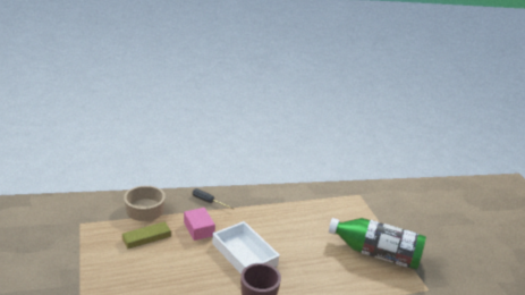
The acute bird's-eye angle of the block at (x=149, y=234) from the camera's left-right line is 30°.
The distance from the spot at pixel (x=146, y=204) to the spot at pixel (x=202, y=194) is 11.3 centimeters.
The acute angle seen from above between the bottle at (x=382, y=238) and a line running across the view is 21°.
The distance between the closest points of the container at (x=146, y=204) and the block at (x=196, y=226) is 4.9 centimeters.
